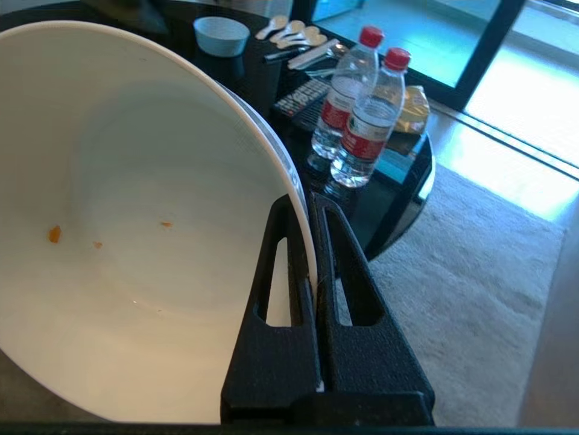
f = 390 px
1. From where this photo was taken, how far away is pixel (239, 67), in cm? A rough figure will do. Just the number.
84
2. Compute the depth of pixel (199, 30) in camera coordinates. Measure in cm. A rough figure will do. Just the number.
84
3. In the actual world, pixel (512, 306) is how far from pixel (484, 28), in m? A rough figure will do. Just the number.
1.21
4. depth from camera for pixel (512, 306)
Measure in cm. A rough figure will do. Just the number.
110
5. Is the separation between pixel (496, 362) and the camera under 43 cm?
No
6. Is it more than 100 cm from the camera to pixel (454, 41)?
Yes
